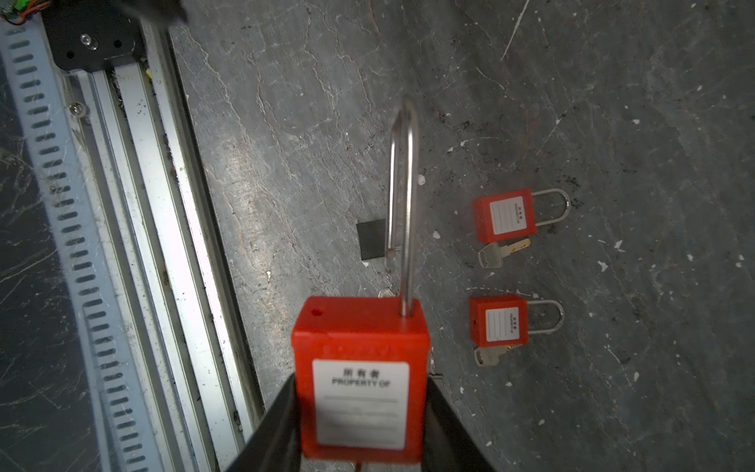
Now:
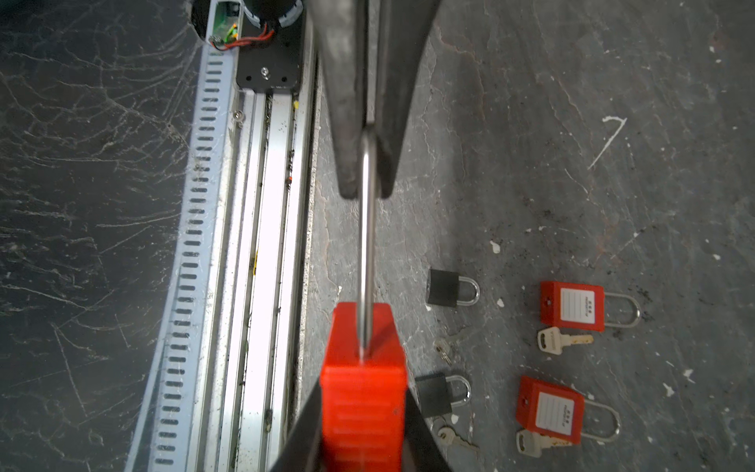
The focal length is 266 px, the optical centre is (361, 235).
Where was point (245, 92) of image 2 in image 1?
[76, 75]
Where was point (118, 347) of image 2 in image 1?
[49, 410]
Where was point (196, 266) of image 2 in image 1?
[100, 301]
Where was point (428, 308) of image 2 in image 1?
[366, 264]
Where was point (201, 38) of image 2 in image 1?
out of view
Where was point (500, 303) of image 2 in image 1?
[436, 235]
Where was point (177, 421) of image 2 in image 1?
[143, 457]
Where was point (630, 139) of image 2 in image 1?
[540, 11]
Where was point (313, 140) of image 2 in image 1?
[189, 113]
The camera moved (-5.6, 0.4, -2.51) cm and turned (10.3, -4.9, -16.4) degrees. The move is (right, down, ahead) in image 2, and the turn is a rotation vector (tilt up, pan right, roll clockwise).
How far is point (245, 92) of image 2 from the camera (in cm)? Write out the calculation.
In image 1: (76, 75)
Lens distortion: small, but non-square pixels can throw off triangulation
Depth ≈ 30.0 cm
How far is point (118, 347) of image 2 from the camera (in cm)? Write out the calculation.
In image 1: (49, 410)
Lens distortion: small, but non-square pixels can throw off triangulation
Depth ≈ 26.8 cm
